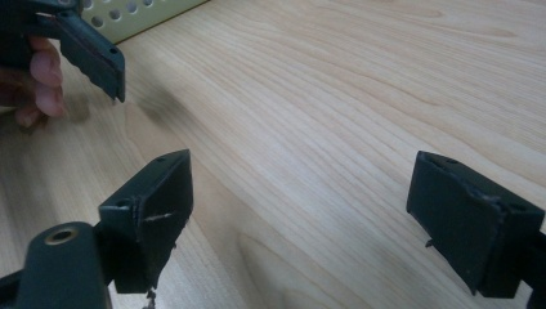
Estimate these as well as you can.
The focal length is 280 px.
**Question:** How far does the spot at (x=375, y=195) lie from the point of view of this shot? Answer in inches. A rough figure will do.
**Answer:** about 5 inches

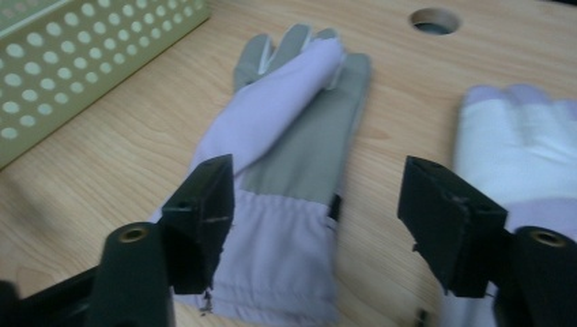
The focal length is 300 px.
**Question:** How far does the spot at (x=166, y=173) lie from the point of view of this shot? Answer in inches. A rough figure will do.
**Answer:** about 9 inches

